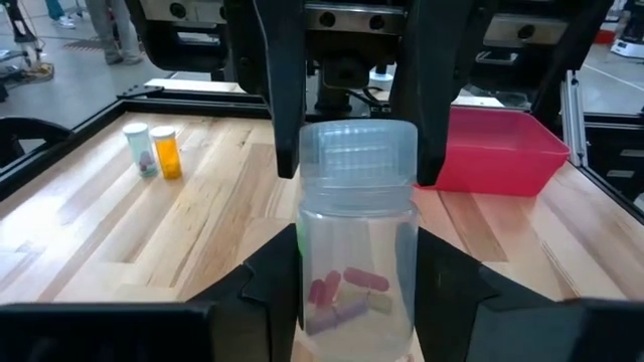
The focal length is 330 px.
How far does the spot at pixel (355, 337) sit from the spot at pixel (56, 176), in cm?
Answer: 47.5 cm
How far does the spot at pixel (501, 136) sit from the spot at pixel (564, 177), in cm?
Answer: 10.3 cm
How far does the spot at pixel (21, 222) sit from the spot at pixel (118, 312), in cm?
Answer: 42.4 cm
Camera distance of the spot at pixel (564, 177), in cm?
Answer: 46.4 cm
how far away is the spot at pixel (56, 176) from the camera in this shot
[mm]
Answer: 409 mm
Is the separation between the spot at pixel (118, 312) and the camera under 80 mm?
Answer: yes
